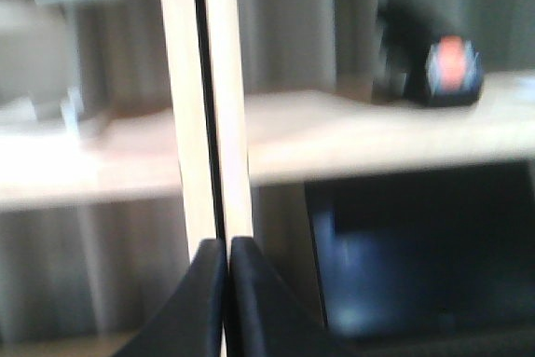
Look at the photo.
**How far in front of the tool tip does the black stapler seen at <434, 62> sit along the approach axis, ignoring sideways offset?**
23.6 centimetres

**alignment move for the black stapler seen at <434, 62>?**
right: 16.0 centimetres and up: 0.8 centimetres

